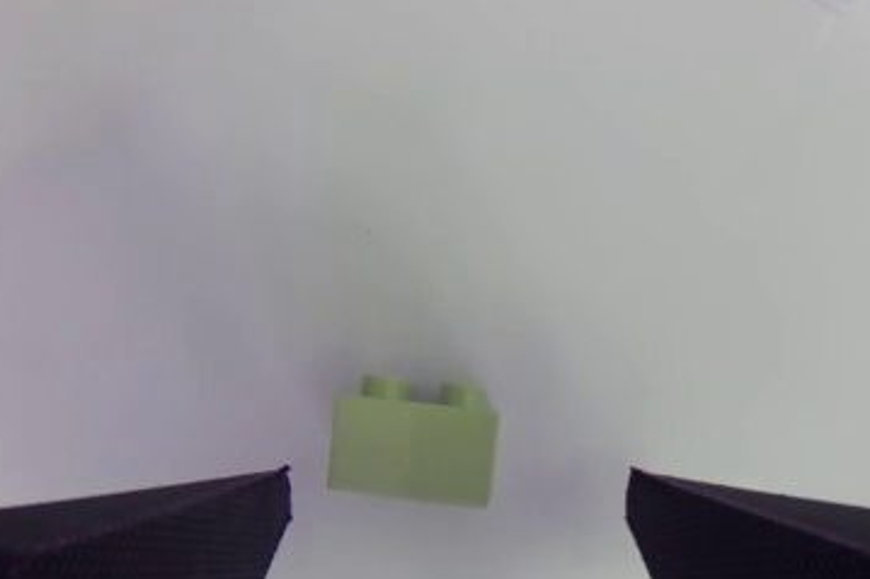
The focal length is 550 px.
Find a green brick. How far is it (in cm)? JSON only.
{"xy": [415, 446], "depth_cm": 9.9}
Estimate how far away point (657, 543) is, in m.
0.099
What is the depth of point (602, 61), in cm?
14.4
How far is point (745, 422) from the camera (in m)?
0.131
